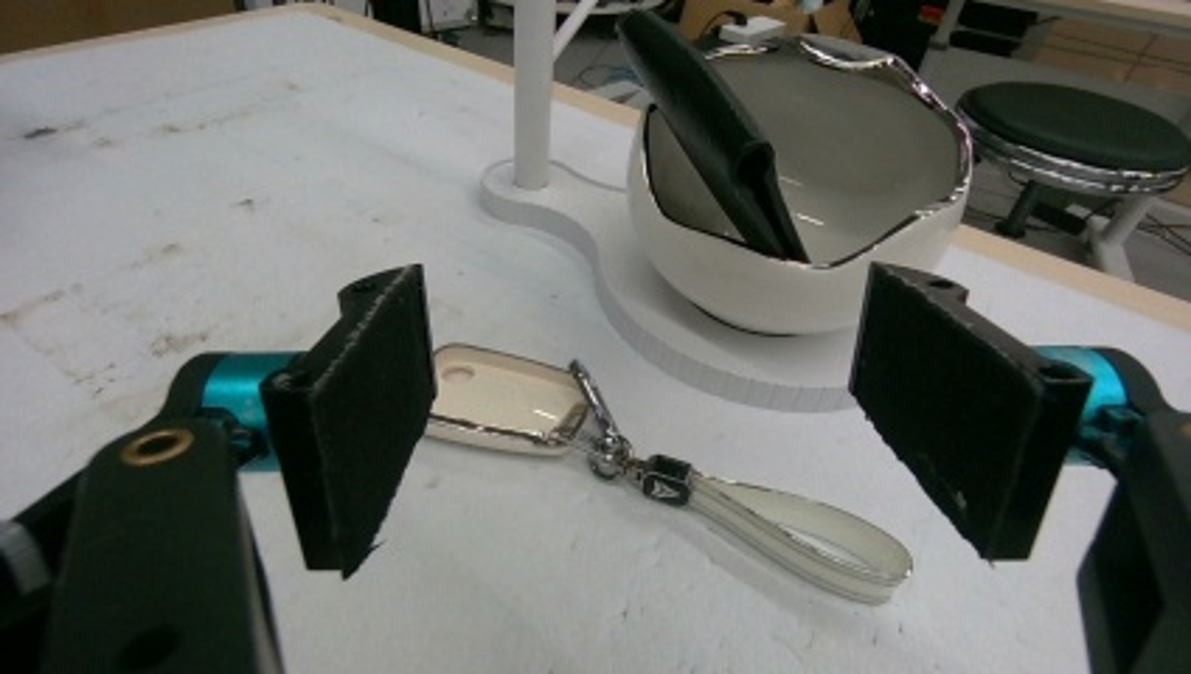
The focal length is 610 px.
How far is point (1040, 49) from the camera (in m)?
1.558
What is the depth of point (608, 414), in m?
0.230
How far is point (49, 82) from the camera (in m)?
0.438
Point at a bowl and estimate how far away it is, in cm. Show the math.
Pixel: (866, 136)
Endpoints: (679, 290), (915, 73)
Size in the image = sqrt((915 - 679)**2 + (290 - 73)**2) = 321 px
Real size ~ 13.1 cm
Distance from the camera = focal length * real size / size in the image = 610 * 13.1 / 321 = 24.9 cm
